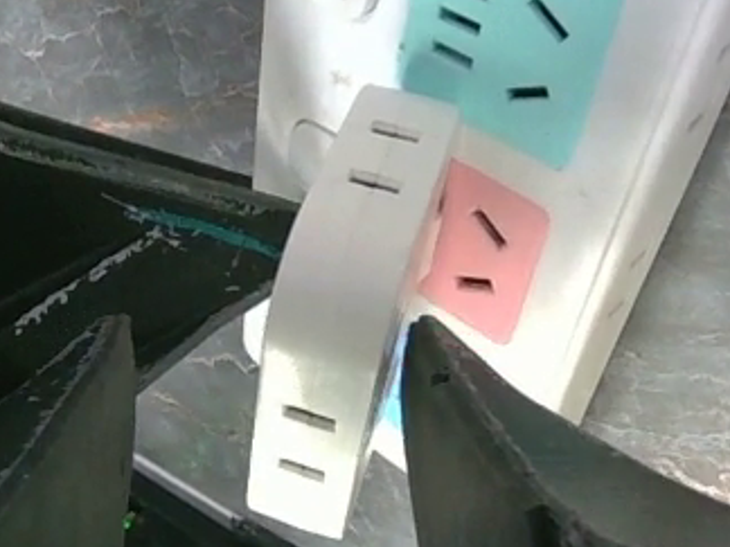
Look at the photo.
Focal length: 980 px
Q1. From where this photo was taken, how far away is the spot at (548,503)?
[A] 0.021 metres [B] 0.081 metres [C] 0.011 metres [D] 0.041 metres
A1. [B]

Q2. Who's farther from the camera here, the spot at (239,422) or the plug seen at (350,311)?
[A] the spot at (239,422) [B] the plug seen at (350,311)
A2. [A]

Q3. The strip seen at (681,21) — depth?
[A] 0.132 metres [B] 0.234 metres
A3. [A]

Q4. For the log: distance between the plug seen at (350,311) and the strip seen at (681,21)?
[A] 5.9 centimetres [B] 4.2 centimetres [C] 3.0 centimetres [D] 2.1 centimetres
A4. [A]

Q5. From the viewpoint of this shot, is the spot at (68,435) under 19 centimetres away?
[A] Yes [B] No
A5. [A]

